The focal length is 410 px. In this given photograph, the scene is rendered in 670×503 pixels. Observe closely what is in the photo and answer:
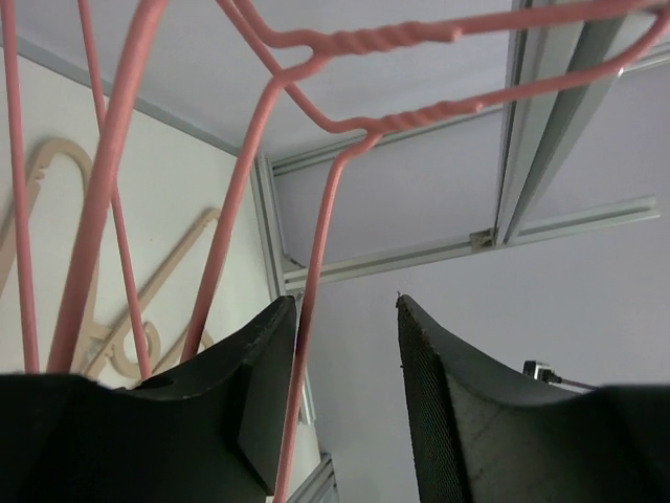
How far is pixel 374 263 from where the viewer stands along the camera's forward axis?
81.9cm

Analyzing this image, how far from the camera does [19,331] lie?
40.2 cm

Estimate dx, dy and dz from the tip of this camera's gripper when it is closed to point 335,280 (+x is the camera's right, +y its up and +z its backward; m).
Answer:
(-0.011, -0.039, -0.701)

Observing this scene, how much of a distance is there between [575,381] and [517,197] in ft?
2.21

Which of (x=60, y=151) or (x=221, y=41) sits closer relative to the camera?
(x=60, y=151)

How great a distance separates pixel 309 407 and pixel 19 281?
0.65 m

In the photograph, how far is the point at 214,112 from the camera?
0.74 metres

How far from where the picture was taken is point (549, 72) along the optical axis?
0.13 metres

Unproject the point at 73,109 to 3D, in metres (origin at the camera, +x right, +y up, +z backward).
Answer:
(-0.339, 0.181, -0.513)

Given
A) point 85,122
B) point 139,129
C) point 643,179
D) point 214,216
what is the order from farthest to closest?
point 643,179 > point 214,216 > point 139,129 > point 85,122

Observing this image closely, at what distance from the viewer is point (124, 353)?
50.5 cm

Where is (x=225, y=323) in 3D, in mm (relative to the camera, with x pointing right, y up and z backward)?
(-202, -125, -720)

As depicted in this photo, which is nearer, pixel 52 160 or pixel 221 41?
pixel 52 160

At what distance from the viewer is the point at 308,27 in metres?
0.56

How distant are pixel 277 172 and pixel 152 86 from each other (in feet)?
1.52

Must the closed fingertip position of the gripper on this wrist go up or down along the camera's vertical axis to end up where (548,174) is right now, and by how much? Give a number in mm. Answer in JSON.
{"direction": "up", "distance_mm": 69}

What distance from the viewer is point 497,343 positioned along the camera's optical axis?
87.9cm

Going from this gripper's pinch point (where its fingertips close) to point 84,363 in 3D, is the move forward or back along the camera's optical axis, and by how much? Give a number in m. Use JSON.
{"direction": "forward", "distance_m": 0.301}

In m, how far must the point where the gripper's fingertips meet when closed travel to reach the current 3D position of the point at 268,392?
0.05

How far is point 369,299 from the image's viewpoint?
978mm

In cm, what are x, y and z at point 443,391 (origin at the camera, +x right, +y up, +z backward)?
(2.0, -2.7, -7.9)

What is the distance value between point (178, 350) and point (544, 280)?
0.72 meters

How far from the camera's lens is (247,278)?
81.8 cm

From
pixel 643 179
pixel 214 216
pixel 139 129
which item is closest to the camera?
pixel 139 129

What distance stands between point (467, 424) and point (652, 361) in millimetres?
950

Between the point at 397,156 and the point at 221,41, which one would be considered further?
the point at 397,156

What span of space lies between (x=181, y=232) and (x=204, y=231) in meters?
0.06
